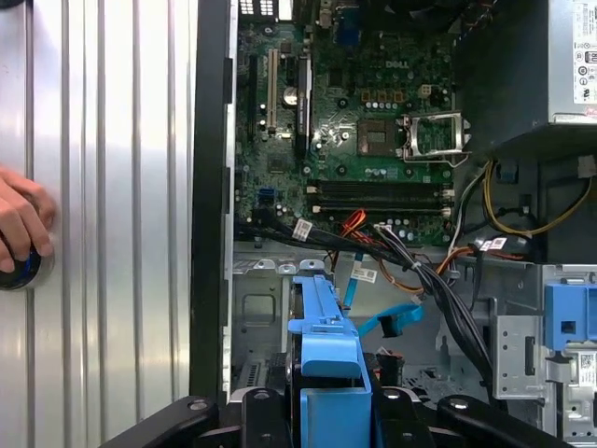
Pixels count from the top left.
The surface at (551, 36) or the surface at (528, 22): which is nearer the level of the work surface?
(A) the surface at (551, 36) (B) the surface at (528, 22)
B
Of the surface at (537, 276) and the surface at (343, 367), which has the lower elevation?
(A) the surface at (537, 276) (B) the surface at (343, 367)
A
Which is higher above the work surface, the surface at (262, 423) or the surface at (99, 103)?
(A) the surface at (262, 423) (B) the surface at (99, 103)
A
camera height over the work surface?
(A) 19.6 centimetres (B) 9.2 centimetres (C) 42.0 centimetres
C
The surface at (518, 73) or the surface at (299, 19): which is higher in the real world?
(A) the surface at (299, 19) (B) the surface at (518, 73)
B
